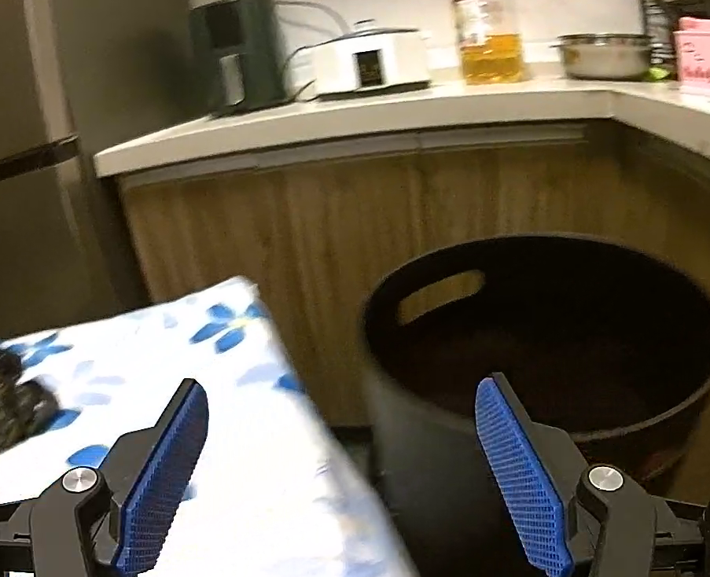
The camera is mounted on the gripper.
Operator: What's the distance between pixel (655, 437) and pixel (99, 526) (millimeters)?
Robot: Approximately 198 mm.
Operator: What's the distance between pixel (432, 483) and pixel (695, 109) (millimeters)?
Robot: Approximately 471 mm.
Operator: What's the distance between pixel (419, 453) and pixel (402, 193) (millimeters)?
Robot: Approximately 651 mm.
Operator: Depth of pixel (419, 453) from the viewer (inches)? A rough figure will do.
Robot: That's 8 in.
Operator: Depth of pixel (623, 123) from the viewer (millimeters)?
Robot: 676 mm or so.
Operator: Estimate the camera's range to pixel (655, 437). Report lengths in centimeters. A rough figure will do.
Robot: Roughly 17 cm from the viewpoint.
